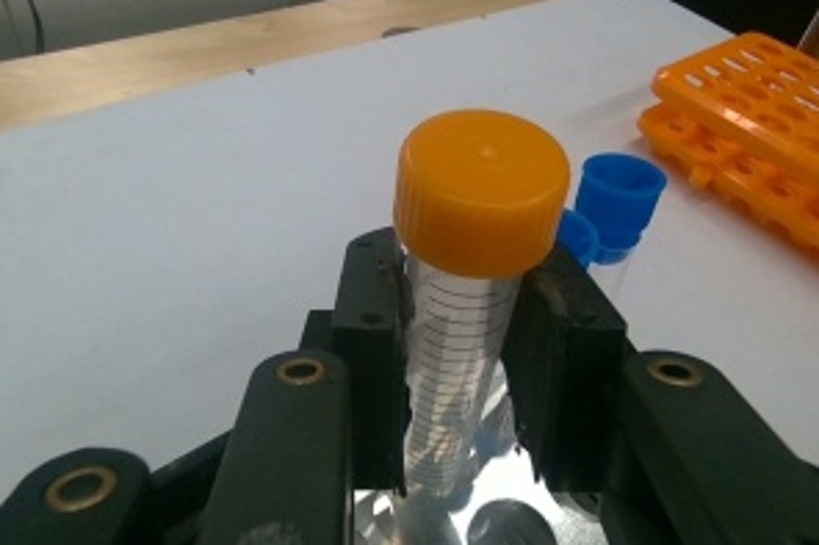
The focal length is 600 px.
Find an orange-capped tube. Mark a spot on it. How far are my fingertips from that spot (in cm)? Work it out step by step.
Where the fingertips would meet: pixel (443, 281), depth ≈ 11.2 cm
Orange-capped tube: pixel (482, 161), depth ≈ 8.1 cm
Ahead = object depth − fingertip depth = 8.1 − 11.2 = -3.1 cm
Right of the fingertips ≈ 0.3 cm
Down from the fingertips ≈ -1.7 cm
Distance = √(ahead² + right² + down²) = √((-3.1)² + 0.3² + (-1.7)²) = 3.5 cm
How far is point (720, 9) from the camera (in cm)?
106.5
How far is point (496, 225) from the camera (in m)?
0.076
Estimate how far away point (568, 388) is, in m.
0.078
